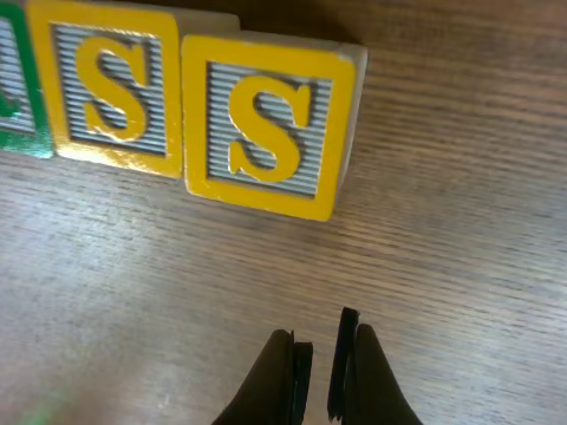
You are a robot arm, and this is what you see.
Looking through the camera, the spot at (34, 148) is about 8.6cm away.
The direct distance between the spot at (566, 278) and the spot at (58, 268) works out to 17.0cm.
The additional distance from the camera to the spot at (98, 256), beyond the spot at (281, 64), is 7.7cm.
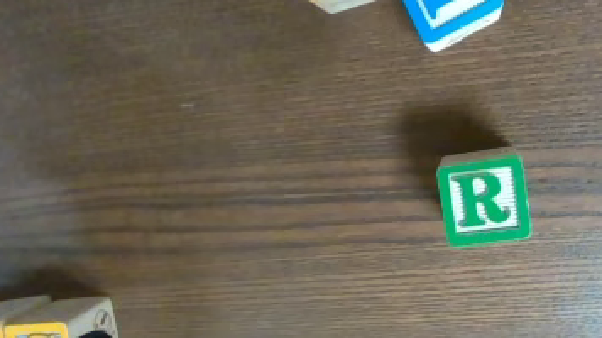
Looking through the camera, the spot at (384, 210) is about 23.1cm away.
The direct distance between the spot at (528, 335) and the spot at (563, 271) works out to 3.2cm.
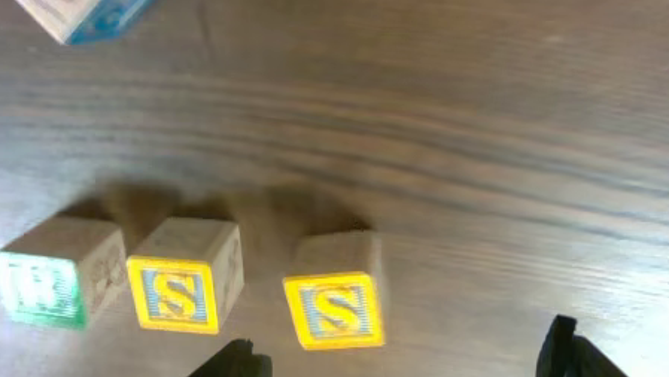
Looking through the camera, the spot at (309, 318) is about 17.2cm away.
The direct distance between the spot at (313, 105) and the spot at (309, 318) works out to 7.5cm.
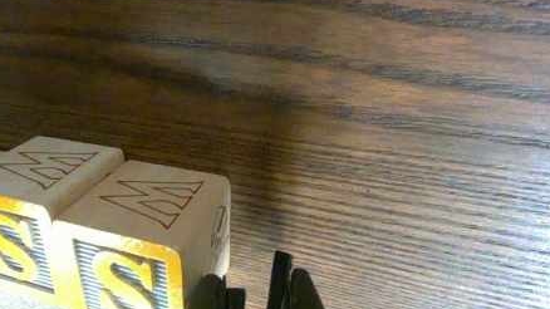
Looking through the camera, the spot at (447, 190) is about 9.2cm away.
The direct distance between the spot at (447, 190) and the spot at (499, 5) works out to 3.8cm.
